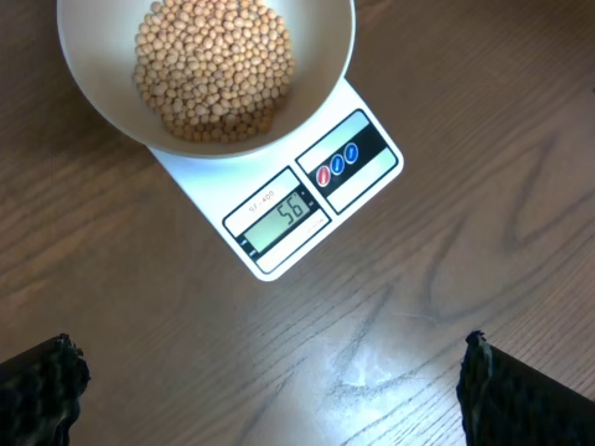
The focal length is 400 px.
Question: The point at (84,76) is how far from the camera, in mm?
Answer: About 220 millimetres from the camera.

Question: Pick the nearer of the point at (553,409) and the point at (347,291).
Answer: The point at (553,409) is closest.

Question: Tell me the distance between the point at (103,323) and the point at (347,291). Measure in mm.
Answer: 193 millimetres

Question: Camera-to-point at (583,34) range, in mm?
Answer: That's 374 millimetres.

Question: Give me the range from the camera to the point at (103,323). Measure in mm.
Answer: About 301 millimetres.

Question: Estimate how far from the lens the point at (345,175) is. Measure in mm.
Answer: Close to 319 millimetres.

Question: How far away does the point at (461,325) sit from the point where this was shot, in mm?
Answer: Approximately 341 millimetres.

